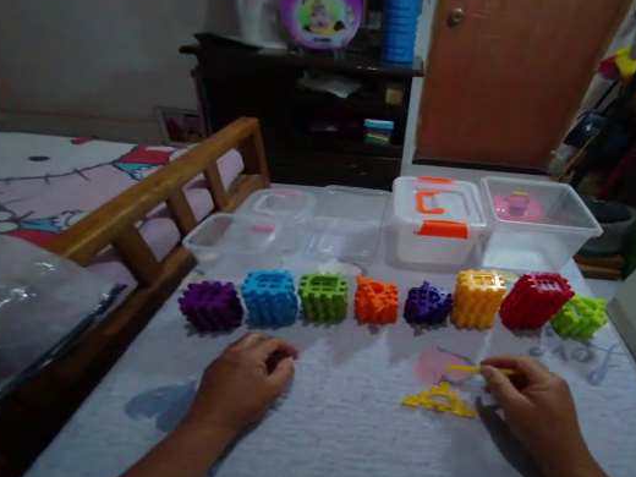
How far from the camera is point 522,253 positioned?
0.56m

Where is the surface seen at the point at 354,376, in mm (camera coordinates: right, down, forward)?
(39, 204, 404)

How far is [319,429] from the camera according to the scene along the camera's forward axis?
1.147 feet

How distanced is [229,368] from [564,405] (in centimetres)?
30.5

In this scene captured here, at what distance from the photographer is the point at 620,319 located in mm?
1021

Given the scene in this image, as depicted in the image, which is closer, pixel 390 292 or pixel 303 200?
pixel 390 292

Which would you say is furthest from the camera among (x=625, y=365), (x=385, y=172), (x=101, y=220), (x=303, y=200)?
(x=385, y=172)

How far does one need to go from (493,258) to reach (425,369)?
282 mm

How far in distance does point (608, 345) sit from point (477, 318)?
0.18m

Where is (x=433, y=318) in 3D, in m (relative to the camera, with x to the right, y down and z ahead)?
(0.150, 0.137, 0.467)

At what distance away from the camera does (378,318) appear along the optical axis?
18.22 inches

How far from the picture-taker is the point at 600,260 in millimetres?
1217

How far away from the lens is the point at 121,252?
2.066ft

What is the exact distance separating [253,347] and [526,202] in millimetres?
1297

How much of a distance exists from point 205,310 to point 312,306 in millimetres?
118

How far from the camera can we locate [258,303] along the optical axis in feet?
1.50

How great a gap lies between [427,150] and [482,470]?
2.49 m

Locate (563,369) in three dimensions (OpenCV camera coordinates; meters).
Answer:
(0.292, 0.206, 0.383)

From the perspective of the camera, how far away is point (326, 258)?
626 mm

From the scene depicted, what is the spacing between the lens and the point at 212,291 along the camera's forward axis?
0.47m

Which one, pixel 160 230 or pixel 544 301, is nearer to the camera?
pixel 544 301

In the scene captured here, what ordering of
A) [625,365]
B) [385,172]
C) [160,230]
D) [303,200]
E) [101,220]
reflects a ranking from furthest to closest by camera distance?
[385,172] > [160,230] > [303,200] > [101,220] > [625,365]

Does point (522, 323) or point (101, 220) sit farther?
point (101, 220)
